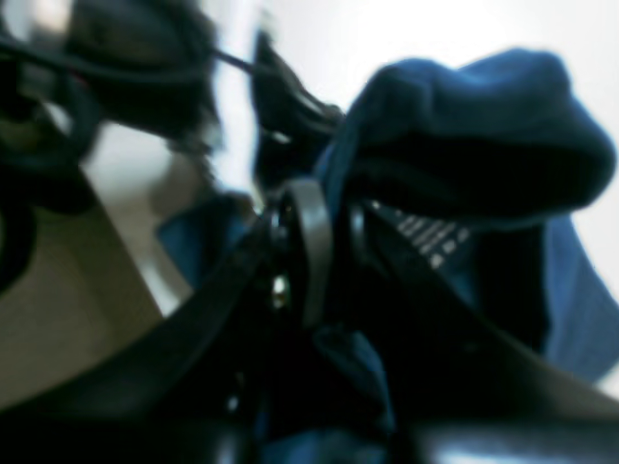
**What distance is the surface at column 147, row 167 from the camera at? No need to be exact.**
9 in.

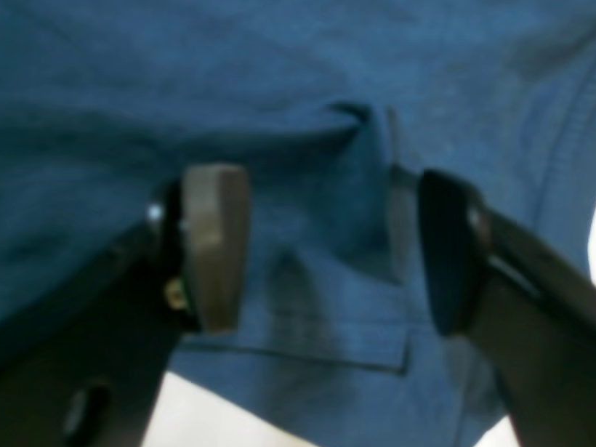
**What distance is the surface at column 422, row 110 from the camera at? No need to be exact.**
7 in.

